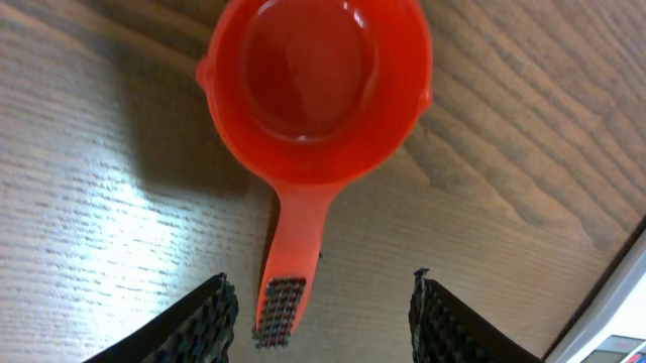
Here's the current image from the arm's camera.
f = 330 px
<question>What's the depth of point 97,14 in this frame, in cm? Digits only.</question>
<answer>9.3</answer>
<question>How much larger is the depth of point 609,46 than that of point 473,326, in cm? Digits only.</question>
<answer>9.9</answer>
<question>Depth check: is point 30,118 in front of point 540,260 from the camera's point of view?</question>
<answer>yes</answer>
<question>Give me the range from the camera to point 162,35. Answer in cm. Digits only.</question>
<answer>10.0</answer>
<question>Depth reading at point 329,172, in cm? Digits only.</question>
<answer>11.0</answer>
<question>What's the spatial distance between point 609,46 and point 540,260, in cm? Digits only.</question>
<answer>12.9</answer>
